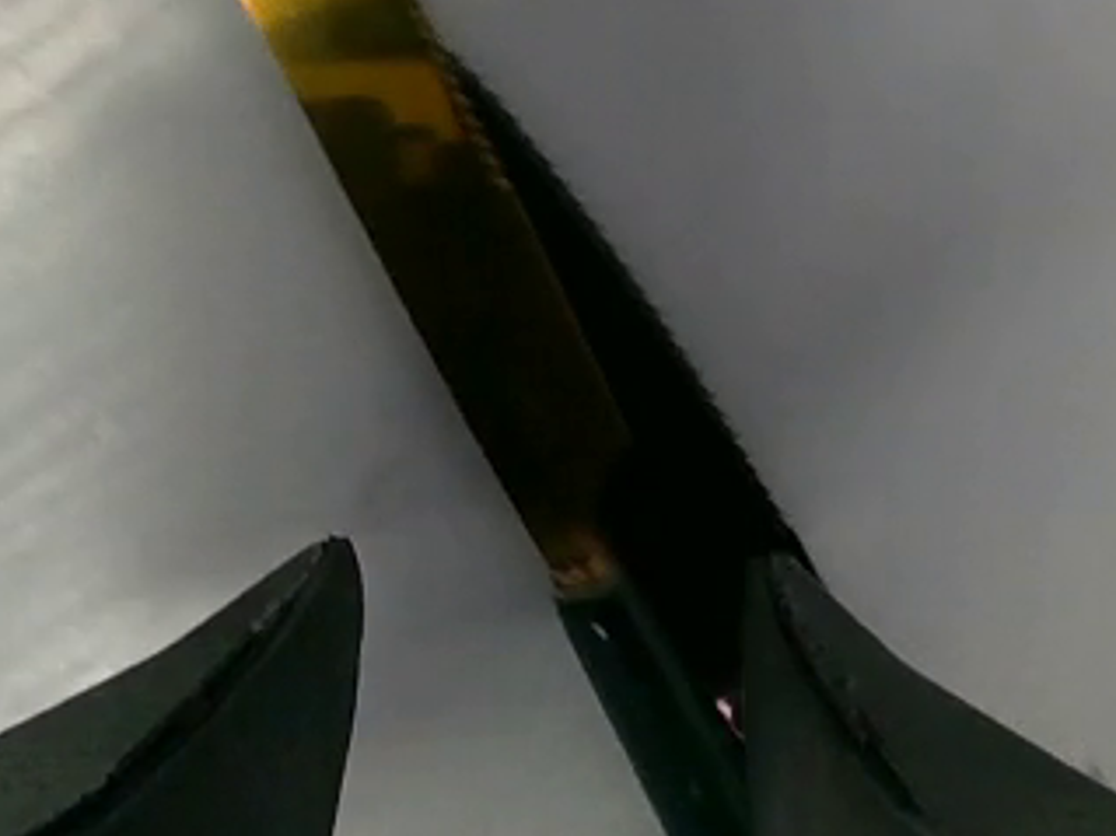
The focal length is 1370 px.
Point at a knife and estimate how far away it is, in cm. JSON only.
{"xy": [648, 515], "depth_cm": 15.9}
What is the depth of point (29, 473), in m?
0.148
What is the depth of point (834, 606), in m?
0.119
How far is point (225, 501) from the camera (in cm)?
15.3
